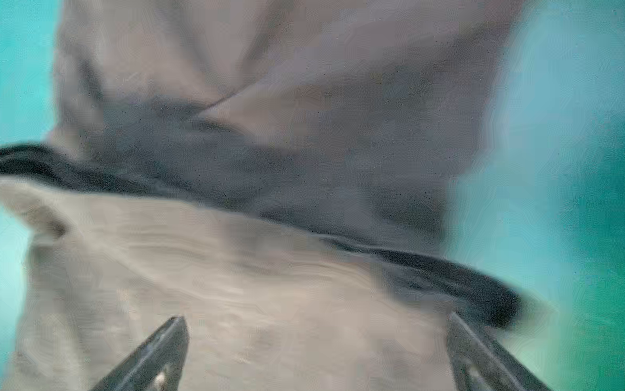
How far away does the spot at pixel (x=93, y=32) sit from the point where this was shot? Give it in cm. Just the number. 15.1
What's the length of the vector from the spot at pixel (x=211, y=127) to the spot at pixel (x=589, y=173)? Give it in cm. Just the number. 22.0
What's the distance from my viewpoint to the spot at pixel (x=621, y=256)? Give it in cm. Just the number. 15.9
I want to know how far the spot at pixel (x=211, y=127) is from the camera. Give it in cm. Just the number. 15.5
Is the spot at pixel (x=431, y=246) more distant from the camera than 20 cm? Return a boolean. false
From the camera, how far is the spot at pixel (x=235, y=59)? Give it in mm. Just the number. 151
